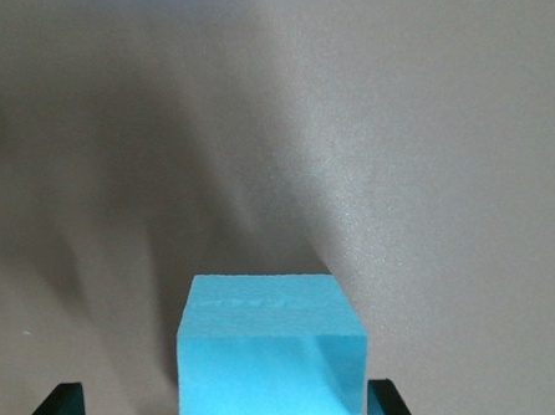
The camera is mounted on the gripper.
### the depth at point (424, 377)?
Around 21.4 cm.

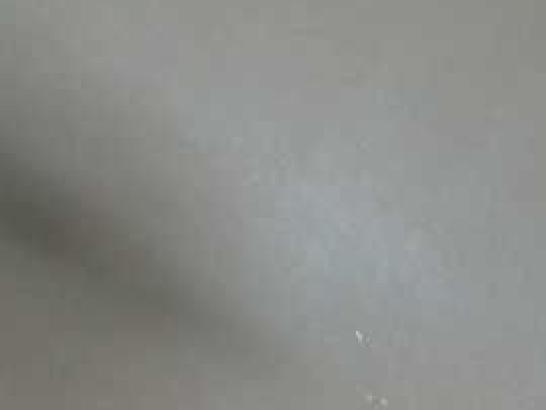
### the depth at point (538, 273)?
Around 43.2 cm.

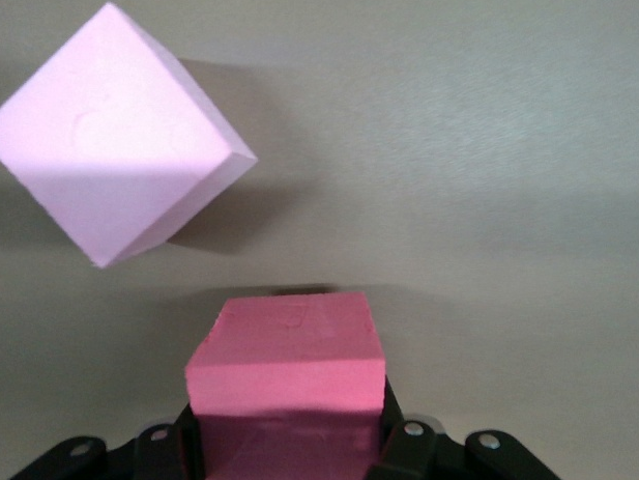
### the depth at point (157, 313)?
Around 20.2 cm.

